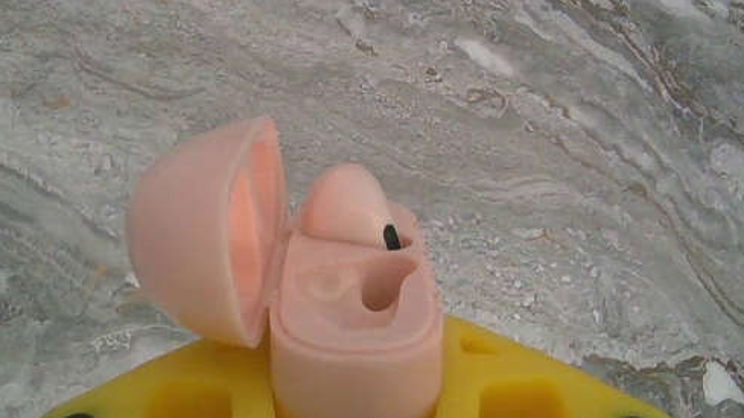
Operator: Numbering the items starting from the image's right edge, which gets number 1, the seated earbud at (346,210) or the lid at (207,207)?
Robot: The seated earbud.
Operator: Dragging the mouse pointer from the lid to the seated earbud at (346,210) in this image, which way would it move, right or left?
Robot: Right.
